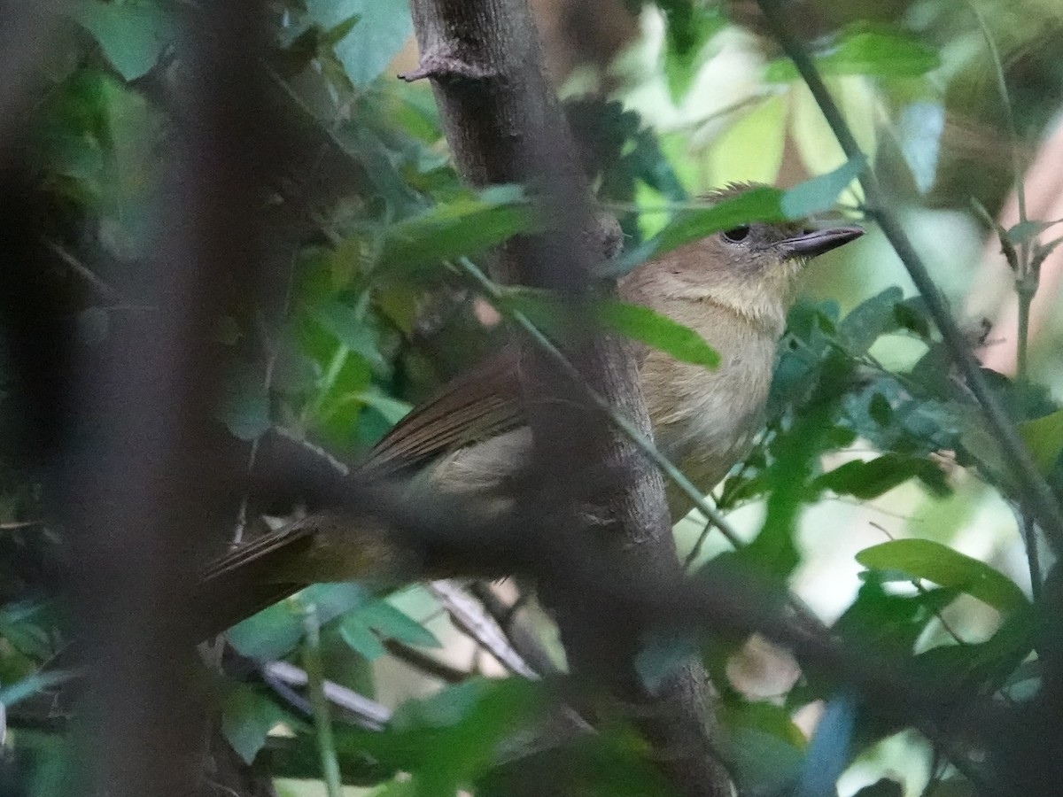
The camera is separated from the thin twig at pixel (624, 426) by 40.6 centimetres.
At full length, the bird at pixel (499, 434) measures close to 20.6 centimetres.
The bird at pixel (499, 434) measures 6.5 centimetres across.
